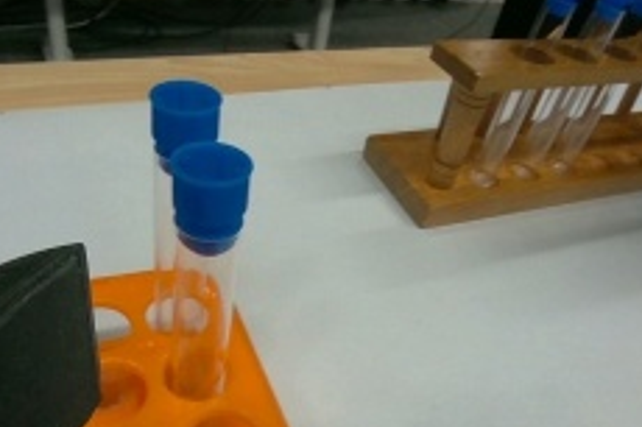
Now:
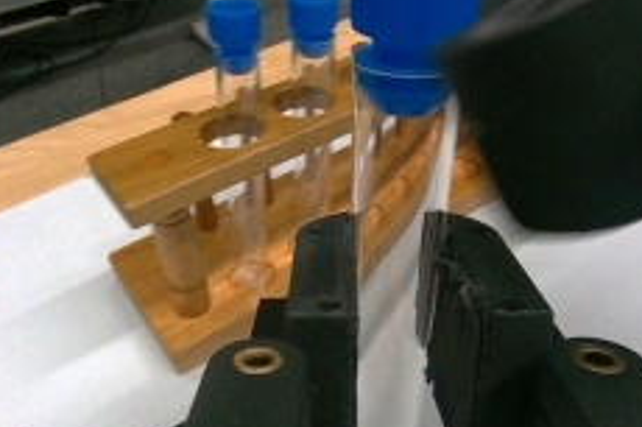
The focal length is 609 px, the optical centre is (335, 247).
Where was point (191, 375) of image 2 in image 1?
[433, 230]
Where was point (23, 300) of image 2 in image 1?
[292, 151]
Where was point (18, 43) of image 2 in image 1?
[133, 5]
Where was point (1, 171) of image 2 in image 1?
[240, 70]
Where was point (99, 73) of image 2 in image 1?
[200, 52]
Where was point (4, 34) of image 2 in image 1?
out of view
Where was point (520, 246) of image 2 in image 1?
out of view
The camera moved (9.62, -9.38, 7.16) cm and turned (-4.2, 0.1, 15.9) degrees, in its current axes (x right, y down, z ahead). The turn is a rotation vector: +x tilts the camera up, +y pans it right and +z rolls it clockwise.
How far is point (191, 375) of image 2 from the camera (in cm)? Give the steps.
Same point in image 1: (433, 230)
Lens distortion: small
With the camera's turn undone = (433, 230) rotated by (4.2, -0.1, -15.9) degrees = (418, 159)
Parallax in x = 418 − 191 = 227 px
Pixels from centre = 418 − 335 = 83 px
Depth = (focal length × move right − pixels from centre × move ahead) / parallax = (609 × 9.62 − 83 × 7.16) / 227 = (5858.58 − 594.28) / 227 = 5264.3 / 227 = 23.2 cm
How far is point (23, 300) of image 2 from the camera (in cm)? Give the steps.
Same point in image 1: (292, 151)
Lens distortion: small
With the camera's turn undone = (292, 151) rotated by (4.2, -0.1, -15.9) degrees = (259, 121)
Parallax in x = 259 − 23 = 236 px
Pixels from centre = 259 − 335 = -76 px
Depth = (focal length × move right − pixels from centre × move ahead) / parallax = (609 × 9.62 − (-76) × 7.16) / 236 = (5858.58 − (-544.16)) / 236 = 6402.74 / 236 = 27.1 cm
